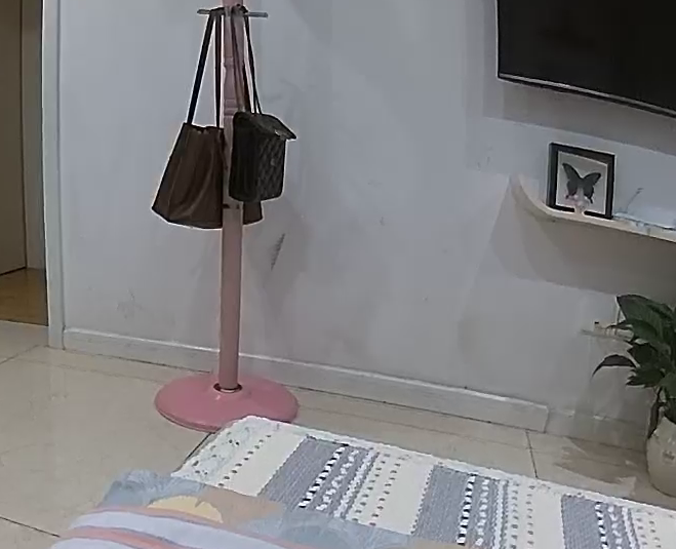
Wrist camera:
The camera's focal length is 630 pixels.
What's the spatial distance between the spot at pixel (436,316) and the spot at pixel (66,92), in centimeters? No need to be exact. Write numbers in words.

one hundred twenty-nine centimetres

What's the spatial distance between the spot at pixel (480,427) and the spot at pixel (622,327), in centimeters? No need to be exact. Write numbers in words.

forty-nine centimetres

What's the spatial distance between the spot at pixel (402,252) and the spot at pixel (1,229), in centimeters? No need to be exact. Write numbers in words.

two hundred thirty-three centimetres

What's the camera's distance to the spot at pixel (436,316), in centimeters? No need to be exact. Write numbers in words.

one hundred seventy-two centimetres

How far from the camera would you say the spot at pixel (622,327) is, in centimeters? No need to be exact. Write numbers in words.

one hundred forty-seven centimetres

